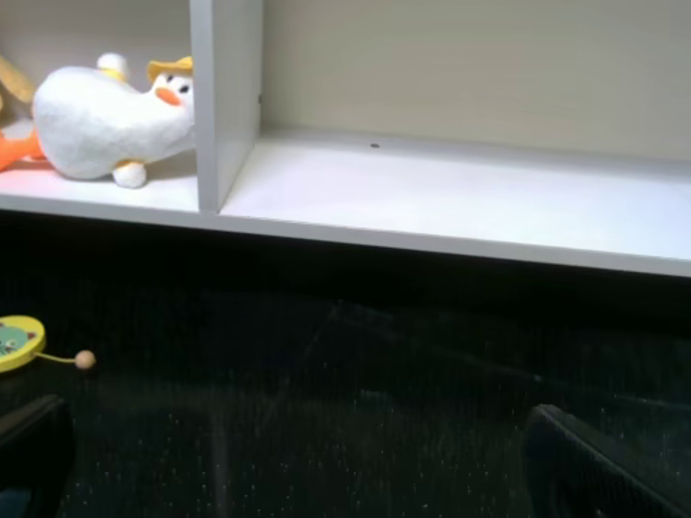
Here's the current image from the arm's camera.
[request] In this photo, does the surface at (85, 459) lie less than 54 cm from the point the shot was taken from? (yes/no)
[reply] yes
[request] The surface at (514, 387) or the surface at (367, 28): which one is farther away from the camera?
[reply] the surface at (367, 28)
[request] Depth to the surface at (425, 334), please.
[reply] approx. 36.8 cm
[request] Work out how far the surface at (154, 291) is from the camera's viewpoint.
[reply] approx. 37.2 cm
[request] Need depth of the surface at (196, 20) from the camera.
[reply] approx. 25.2 cm
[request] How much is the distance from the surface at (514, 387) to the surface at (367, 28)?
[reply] approx. 32.0 cm
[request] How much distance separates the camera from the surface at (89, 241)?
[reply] approx. 42.1 cm
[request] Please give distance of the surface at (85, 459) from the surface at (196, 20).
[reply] approx. 24.8 cm
